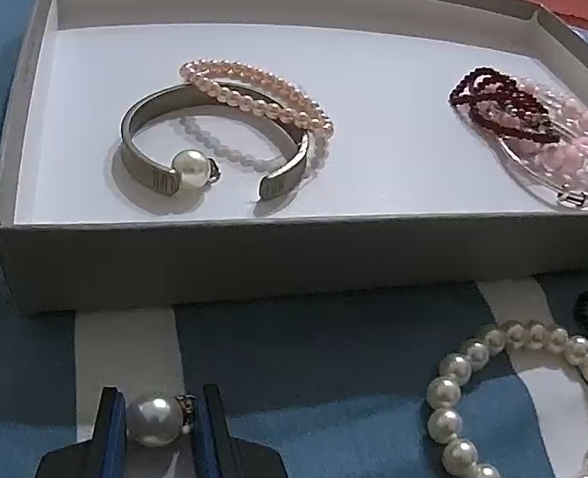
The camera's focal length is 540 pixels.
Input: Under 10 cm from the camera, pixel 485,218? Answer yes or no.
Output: no
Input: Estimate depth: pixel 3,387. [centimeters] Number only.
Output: 11.8
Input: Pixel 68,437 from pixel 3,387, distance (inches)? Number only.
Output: 0.9
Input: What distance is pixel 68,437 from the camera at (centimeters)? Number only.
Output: 11.5
